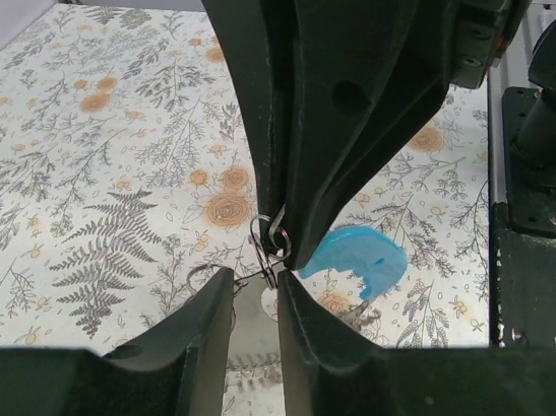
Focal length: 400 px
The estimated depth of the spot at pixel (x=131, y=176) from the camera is 42 centimetres.
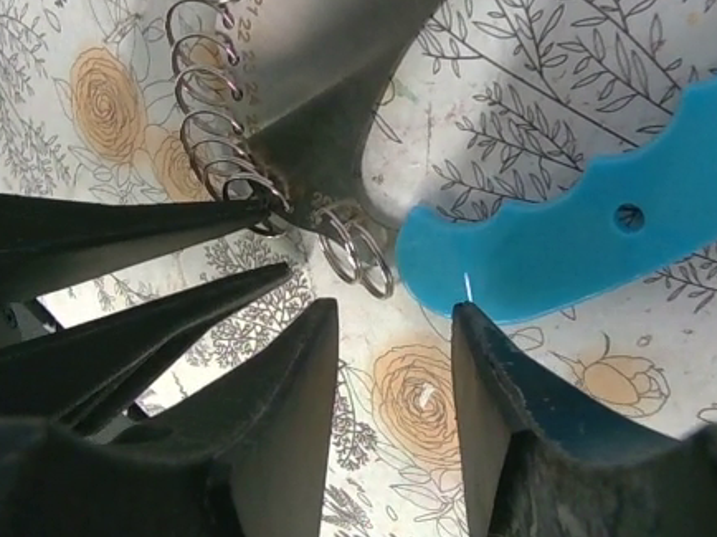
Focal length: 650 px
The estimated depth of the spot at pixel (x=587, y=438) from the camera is 7 centimetres.
